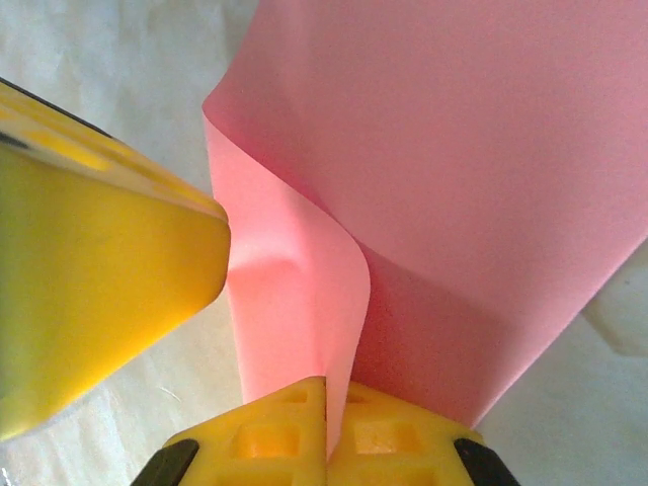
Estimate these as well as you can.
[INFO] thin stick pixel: not in view
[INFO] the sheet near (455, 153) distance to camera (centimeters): 8
